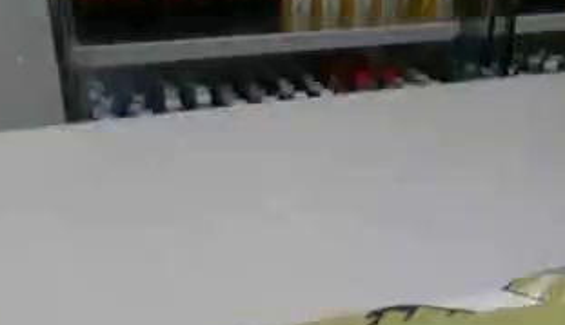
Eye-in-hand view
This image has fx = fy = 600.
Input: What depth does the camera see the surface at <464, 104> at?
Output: 60 cm
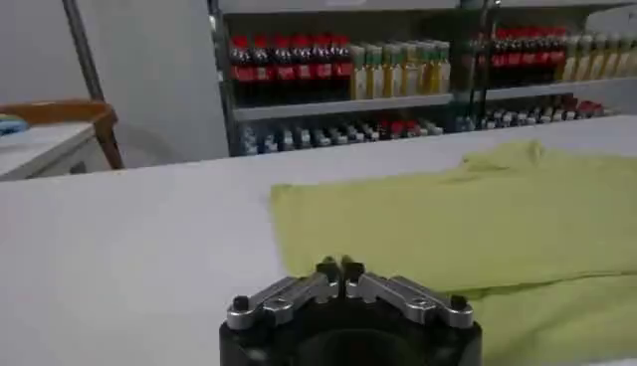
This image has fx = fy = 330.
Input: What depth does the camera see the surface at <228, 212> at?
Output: 37 cm
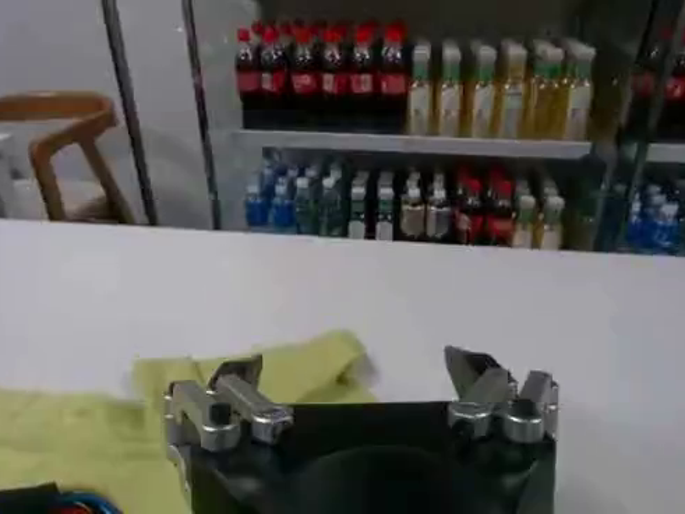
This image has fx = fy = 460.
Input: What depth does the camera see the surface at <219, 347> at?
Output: 34 cm
